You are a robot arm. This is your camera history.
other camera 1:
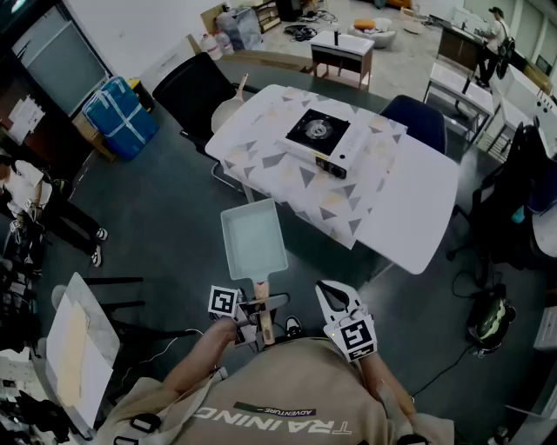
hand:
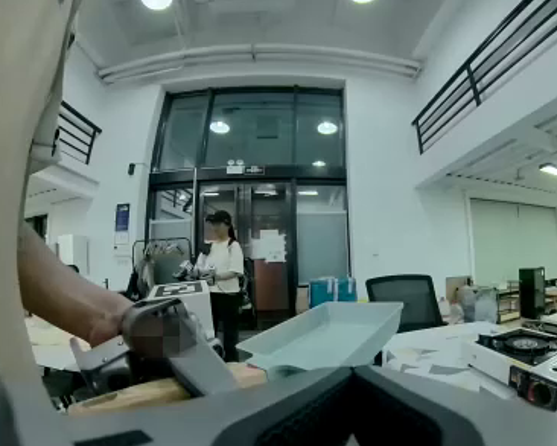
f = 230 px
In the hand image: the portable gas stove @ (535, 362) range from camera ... 0.24 metres
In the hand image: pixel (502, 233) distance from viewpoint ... 3.26 metres
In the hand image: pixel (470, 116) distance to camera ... 2.02 metres
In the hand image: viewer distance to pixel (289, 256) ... 3.81 metres
